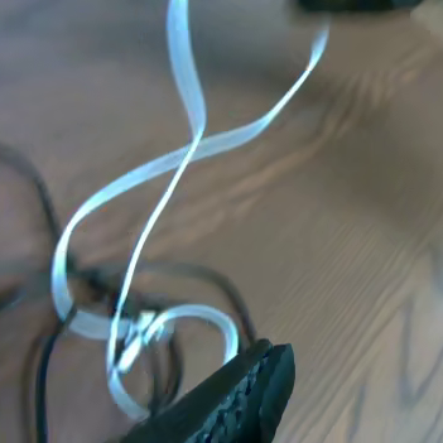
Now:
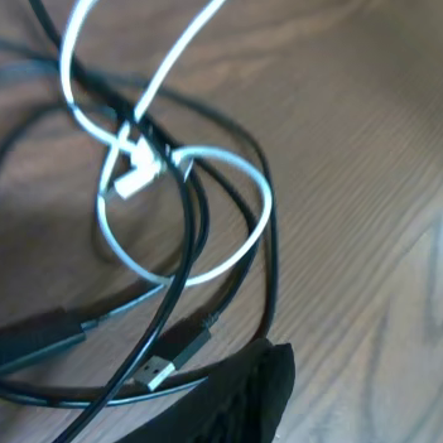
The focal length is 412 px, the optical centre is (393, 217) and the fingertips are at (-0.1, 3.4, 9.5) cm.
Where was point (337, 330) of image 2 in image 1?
[320, 405]
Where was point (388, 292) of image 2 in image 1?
[364, 367]
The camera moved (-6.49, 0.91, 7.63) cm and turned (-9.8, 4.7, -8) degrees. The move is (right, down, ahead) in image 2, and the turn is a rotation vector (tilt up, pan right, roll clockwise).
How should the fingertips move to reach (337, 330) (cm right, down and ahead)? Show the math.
Match in image 1: (320, 405)
Lens distortion: small
Without the rotation = (320, 405) rotated by (9.8, -4.7, 8) degrees = (270, 315)
Shift in x = 270 - 337 = -67 px
Pixels from centre = 270 - 393 = -123 px
Depth = (focal length * move right - pixels from centre * move ahead) / shift = (412 * (-6.49) - (-123) * 7.63) / (-67) = (-2673.88 - (-938.49)) / (-67) = -1735.39 / (-67) = 25.9 cm
Right of the camera = (x - centre x) * depth / focal length = (337 - 393) * 25.9 / 412 = -3.5 cm
Down from the camera = (y - centre y) * depth / focal length = (330 - 217) * 25.9 / 412 = 7.1 cm
From the fingertips = (right, down, depth) - fingertips = (-3.5, 7.1, 25.9) - (-0.1, 3.4, 9.5) = (-3.4, 3.7, 16.4) cm
Between the fingers? no
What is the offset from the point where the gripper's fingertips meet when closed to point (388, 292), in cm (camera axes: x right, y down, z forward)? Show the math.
Match in image 1: (364, 367)
Lens distortion: small
Without the rotation = (364, 367) rotated by (9.8, -4.7, 8) degrees = (317, 285)
Shift in x = 317 - 388 = -71 px
Pixels from centre = 317 - 393 = -76 px
Depth = (focal length * move right - pixels from centre * move ahead) / shift = (412 * (-6.49) - (-76) * 7.63) / (-71) = (-2673.88 - (-579.88)) / (-71) = -2094 / (-71) = 29.5 cm
Right of the camera = (x - centre x) * depth / focal length = (388 - 393) * 29.5 / 412 = -0.4 cm
Down from the camera = (y - centre y) * depth / focal length = (292 - 217) * 29.5 / 412 = 5.4 cm
From the fingertips = (right, down, depth) - fingertips = (-0.4, 5.4, 29.5) - (-0.1, 3.4, 9.5) = (-0.3, 2.0, 20.0) cm
Between the fingers? no
